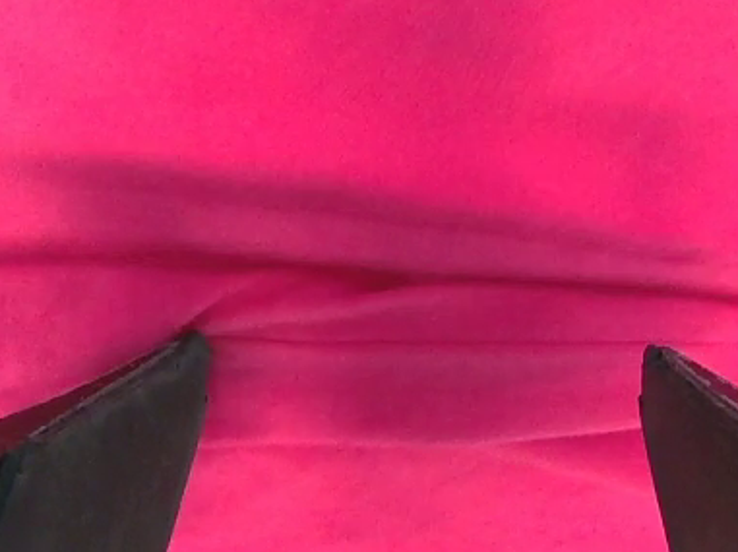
### From the camera, how far is the red cloth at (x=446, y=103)?
5.7 inches

### Estimate how far the red cloth sits to the left or right of the gripper tips.
0.2 inches right

